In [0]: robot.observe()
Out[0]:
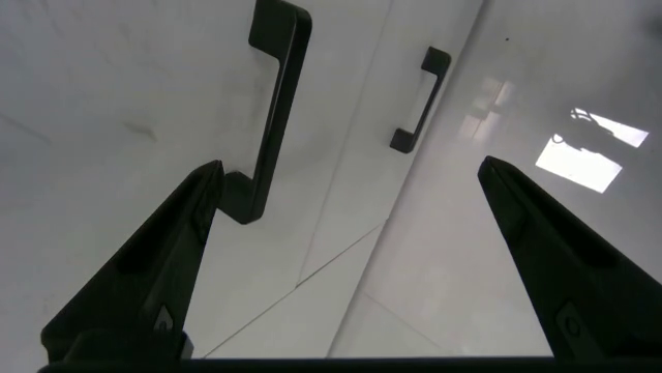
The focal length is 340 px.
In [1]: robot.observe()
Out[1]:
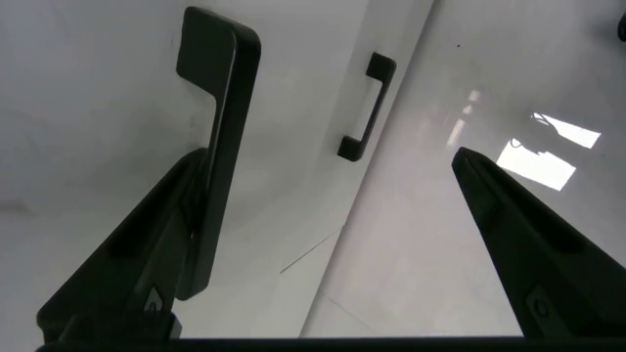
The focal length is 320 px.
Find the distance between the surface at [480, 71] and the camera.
approximately 40.8 cm
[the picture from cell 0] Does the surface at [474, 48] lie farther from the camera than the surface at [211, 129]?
yes
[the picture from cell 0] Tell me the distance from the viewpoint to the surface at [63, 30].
approximately 8.0 cm
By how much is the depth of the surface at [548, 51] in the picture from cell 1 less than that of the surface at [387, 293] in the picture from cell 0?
24.8 cm
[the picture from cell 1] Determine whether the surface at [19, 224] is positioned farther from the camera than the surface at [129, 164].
no
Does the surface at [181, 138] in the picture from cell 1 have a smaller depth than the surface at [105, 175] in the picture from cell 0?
no
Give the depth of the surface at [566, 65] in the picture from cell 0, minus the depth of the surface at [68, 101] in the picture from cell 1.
32.4 cm
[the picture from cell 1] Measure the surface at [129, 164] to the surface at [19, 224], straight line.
approximately 3.4 cm
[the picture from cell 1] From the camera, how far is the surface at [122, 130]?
approximately 10.4 cm
